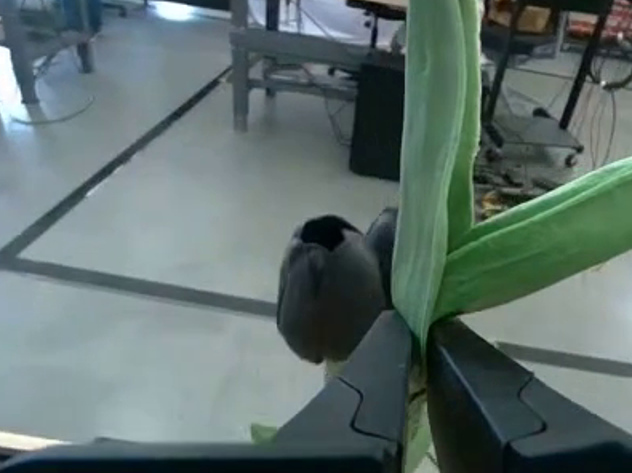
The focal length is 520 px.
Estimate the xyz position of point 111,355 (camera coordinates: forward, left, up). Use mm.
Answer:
(1647, 615, -363)

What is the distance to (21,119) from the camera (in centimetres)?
296.6

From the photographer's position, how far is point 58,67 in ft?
11.864

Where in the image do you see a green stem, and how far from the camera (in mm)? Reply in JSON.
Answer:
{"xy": [431, 173], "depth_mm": 97}

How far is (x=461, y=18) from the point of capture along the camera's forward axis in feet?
0.300

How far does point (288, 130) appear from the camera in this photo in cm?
309.0

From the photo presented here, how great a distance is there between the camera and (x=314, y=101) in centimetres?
348.3

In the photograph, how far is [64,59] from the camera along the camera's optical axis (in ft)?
12.098

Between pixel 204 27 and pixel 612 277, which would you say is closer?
pixel 612 277

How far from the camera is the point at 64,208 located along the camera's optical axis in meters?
2.295

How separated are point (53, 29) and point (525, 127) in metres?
2.936

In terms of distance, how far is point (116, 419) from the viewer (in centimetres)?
145.9

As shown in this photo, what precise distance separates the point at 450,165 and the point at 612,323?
7.044 ft

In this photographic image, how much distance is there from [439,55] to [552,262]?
0.047m

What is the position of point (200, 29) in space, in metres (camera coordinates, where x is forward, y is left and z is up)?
(4.644, 0.972, 1.778)

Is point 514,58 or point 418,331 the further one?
point 514,58

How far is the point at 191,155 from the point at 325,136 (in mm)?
773

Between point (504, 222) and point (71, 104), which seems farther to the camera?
point (71, 104)
